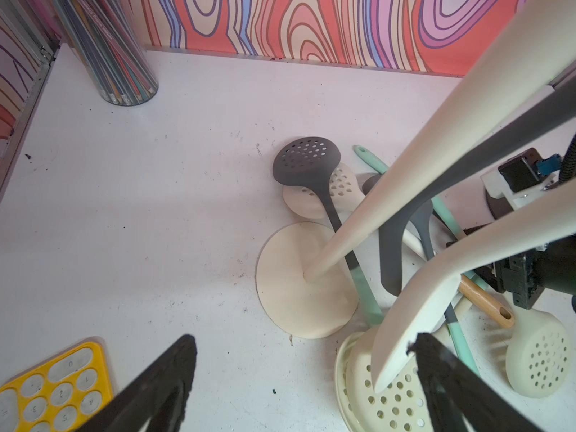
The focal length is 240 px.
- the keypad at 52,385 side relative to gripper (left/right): left
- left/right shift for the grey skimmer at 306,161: right: 0.002 m
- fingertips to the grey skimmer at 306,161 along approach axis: 0.270 m
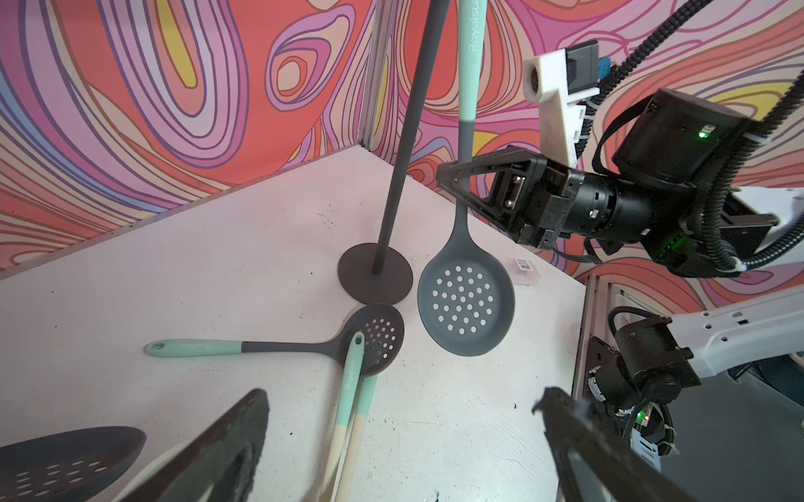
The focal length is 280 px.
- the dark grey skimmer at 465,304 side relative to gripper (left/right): right
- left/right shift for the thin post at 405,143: right: 0.003 m
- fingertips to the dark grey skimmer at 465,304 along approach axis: 0.172 m
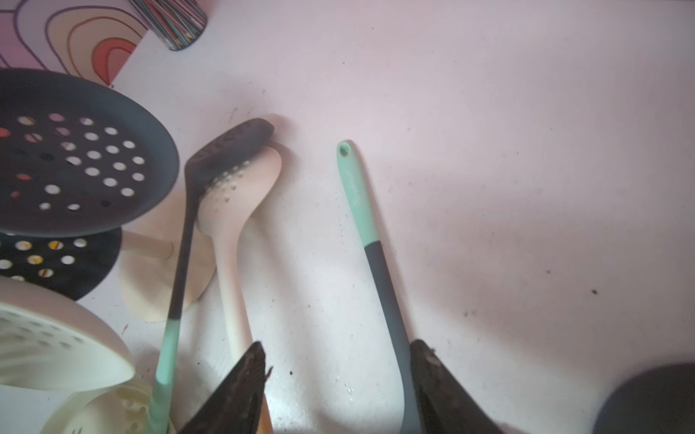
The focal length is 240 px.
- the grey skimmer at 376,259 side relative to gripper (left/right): right
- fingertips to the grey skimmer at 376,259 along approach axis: 0.106 m
